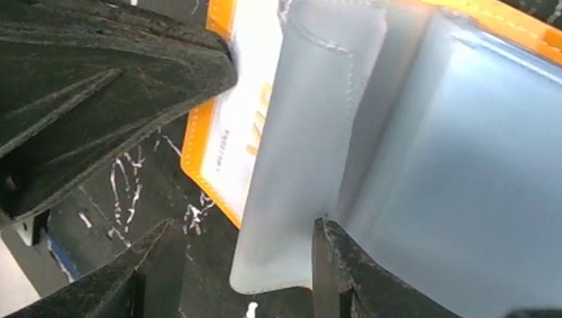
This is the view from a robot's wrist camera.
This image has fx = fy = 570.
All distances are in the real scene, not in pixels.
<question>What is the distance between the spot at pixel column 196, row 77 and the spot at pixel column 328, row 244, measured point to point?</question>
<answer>0.075 metres</answer>
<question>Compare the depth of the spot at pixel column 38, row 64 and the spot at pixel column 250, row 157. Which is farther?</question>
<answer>the spot at pixel column 250, row 157</answer>
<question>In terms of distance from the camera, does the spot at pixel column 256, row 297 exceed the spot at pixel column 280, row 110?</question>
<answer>yes</answer>
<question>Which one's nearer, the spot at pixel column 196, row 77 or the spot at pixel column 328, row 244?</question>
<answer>the spot at pixel column 328, row 244</answer>
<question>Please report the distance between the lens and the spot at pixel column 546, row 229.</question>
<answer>0.120 metres</answer>
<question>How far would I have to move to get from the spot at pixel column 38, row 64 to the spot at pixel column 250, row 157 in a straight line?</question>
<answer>0.068 metres</answer>
